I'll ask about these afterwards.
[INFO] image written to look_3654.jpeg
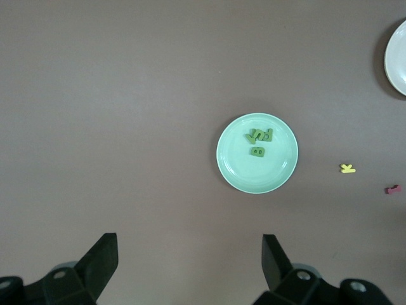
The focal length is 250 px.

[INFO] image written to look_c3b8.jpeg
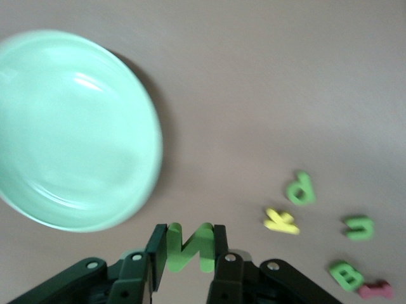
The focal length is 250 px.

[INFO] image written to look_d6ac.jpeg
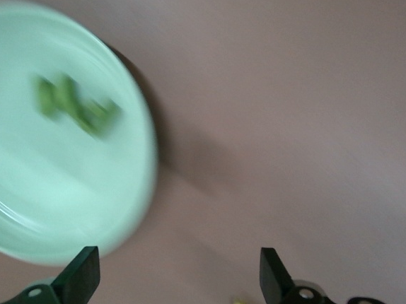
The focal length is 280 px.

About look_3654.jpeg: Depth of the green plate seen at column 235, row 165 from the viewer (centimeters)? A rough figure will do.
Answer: I'd say 63 centimeters.
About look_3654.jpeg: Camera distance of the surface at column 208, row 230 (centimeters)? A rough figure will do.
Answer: It's 66 centimeters away.
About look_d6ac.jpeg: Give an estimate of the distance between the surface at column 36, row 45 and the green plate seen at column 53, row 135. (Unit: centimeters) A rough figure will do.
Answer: I get 7 centimeters.
